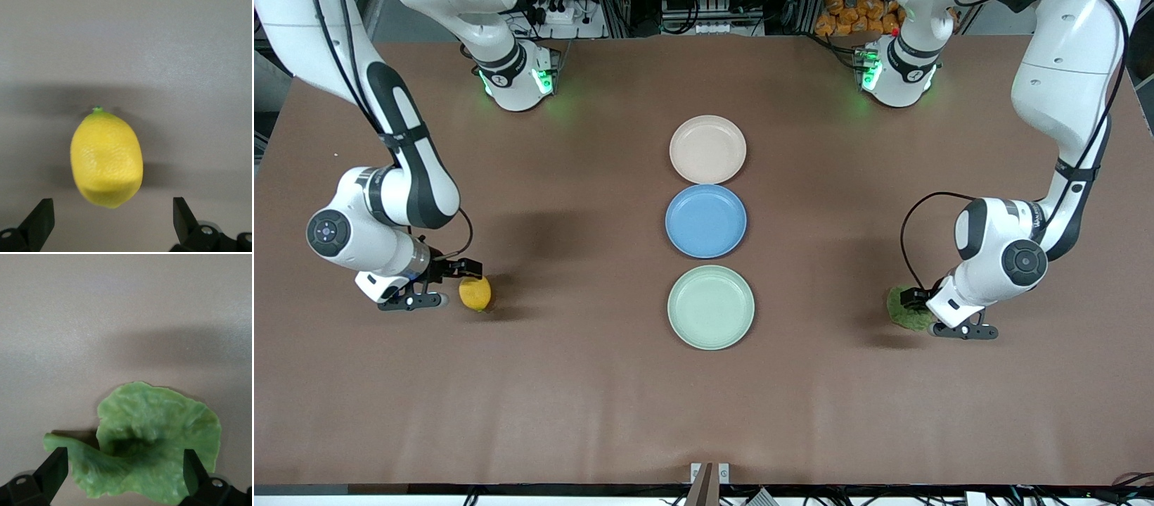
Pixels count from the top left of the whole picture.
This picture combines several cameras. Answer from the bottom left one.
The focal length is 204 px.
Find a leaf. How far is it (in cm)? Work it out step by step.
Location: (152, 447)
Edges: (86, 492), (189, 398)
Span in the image = sqrt((189 - 86)^2 + (492 - 398)^2) = 139 px
Actual span: about 11.2 cm
Depth = focal length * actual span / span in the image = 204 * 11.2 / 139 = 16.4 cm
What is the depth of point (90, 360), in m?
0.17
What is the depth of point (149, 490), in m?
0.18
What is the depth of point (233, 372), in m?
0.17
